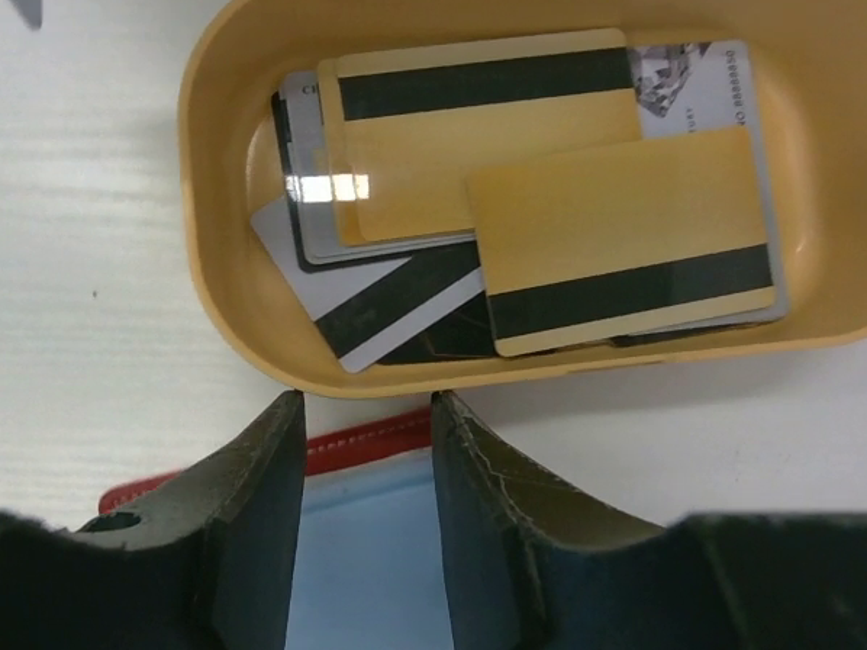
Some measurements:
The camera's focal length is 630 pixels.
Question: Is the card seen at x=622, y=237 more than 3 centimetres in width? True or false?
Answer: True.

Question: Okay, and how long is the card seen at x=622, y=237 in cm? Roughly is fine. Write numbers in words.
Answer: Nine centimetres.

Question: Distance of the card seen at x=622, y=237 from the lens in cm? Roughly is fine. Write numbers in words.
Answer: Eighteen centimetres.

